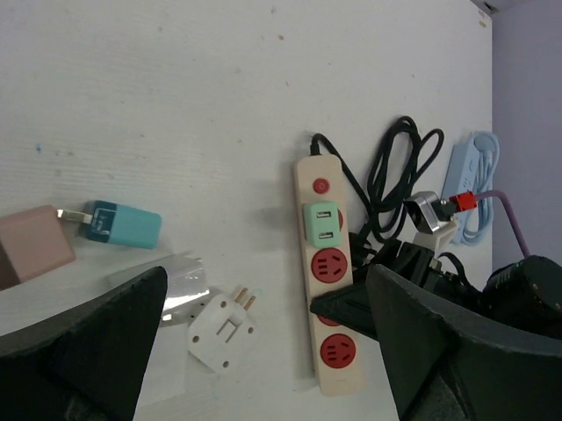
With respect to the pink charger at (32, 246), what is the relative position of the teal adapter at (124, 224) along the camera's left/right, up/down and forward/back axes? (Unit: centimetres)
right 4.7, up 1.3 and forward 2.0
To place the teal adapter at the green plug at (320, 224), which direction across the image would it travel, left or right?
right
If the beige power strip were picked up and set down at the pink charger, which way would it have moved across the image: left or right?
left
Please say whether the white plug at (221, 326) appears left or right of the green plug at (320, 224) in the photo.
left
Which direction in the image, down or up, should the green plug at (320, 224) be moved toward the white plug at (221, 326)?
down
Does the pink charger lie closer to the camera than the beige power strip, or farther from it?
closer
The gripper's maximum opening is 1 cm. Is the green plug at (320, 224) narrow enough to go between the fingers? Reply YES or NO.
NO
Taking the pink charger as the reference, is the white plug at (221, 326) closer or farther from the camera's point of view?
farther
